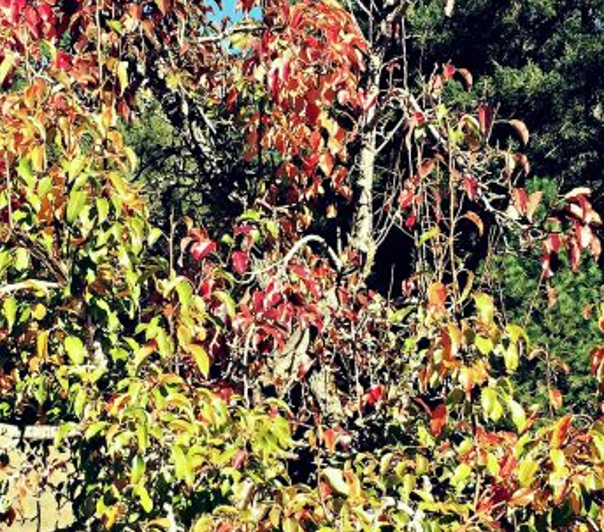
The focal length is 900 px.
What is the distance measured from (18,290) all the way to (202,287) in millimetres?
770

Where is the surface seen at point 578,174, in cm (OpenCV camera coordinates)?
(769, -247, 2673)

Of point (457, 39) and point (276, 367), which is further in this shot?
point (457, 39)

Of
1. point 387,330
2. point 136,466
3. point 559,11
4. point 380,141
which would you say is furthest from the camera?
point 559,11

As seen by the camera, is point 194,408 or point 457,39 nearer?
point 194,408

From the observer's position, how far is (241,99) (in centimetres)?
503

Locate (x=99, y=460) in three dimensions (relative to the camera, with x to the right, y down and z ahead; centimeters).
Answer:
(-79, 76, 342)

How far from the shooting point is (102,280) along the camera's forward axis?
11.6 feet

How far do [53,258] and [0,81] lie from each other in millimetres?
1055

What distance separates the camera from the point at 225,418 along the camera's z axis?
315cm

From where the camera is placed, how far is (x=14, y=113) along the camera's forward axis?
3509 mm

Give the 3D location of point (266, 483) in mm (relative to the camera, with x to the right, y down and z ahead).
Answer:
(-135, 820, 3333)

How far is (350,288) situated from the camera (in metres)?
4.27

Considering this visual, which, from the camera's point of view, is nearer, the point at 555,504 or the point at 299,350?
the point at 555,504

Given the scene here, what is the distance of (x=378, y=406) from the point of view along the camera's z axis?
4.19 metres

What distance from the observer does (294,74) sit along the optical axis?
417 cm

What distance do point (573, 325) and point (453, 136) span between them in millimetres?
12590

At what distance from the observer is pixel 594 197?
26.4 metres

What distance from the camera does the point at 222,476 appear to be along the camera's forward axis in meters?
3.29

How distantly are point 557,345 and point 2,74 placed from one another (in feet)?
43.6

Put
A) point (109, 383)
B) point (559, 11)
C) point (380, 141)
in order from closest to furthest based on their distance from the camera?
1. point (109, 383)
2. point (380, 141)
3. point (559, 11)

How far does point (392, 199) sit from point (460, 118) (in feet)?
1.86

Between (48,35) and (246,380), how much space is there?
194 cm
